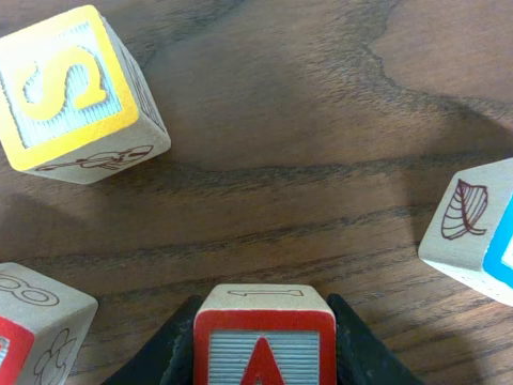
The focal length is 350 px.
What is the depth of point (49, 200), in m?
0.10
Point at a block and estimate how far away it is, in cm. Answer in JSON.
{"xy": [70, 102], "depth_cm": 7.5}
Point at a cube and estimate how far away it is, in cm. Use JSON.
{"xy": [264, 324], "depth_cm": 7.1}
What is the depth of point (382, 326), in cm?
10.1
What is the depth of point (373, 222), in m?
0.10
